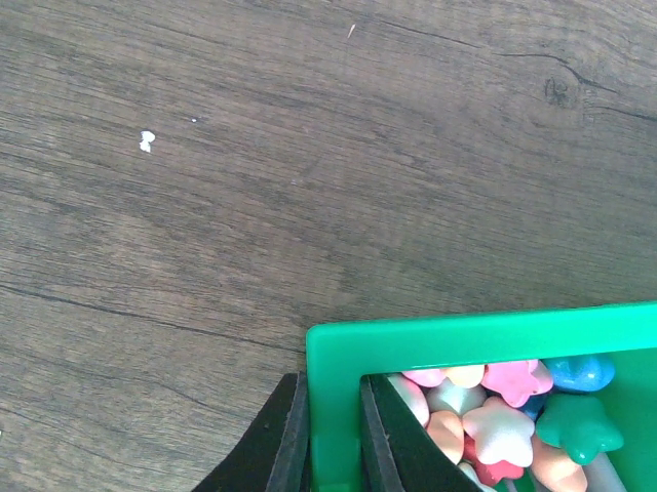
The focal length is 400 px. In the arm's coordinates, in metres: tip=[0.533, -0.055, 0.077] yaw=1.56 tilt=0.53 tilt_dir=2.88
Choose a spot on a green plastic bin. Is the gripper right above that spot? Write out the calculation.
Green plastic bin: pixel (350, 351)
Where the gripper would land: (335, 395)
Error right in the picture ≈ 0.002 m
Error up in the picture ≈ 0.013 m
Picture right, in the arm's axes = (cos(yaw), sin(yaw)) = (cos(1.56), sin(1.56)) = (0.011, 1.000)
Picture up, in the arm's axes = (-sin(yaw), cos(yaw)) = (-1.000, 0.011)
Move = error right × picture right + error up × picture up = 0.002 × (0.011, 1.000) + 0.013 × (-1.000, 0.011) = (-0.013, 0.002) m
Target = tip + move = (0.533, -0.055) + (-0.013, 0.002) = (0.520, -0.053) m
Length of the move = √((-0.013)² + 0.002²) = 0.013 m
Lined up (within 0.02 m)? 0.013 < 0.02, so yes
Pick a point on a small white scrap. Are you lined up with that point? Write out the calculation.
Small white scrap: pixel (147, 135)
Where the gripper would land: (335, 395)
Error right in the picture ≈ -0.064 m
Error up in the picture ≈ 0.085 m
Picture right, in the arm's axes = (cos(yaw), sin(yaw)) = (cos(1.56), sin(1.56)) = (0.011, 1.000)
Picture up, in the arm's axes = (-sin(yaw), cos(yaw)) = (-1.000, 0.011)
Move = error right × picture right + error up × picture up = -0.064 × (0.011, 1.000) + 0.085 × (-1.000, 0.011) = (-0.086, -0.063) m
Target = tip + move = (0.533, -0.055) + (-0.086, -0.063) = (0.447, -0.118) m
Length of the move = √((-0.086)² + (-0.063)²) = 0.107 m
Lined up (within 0.02 m)? 0.107 ≥ 0.02, so no
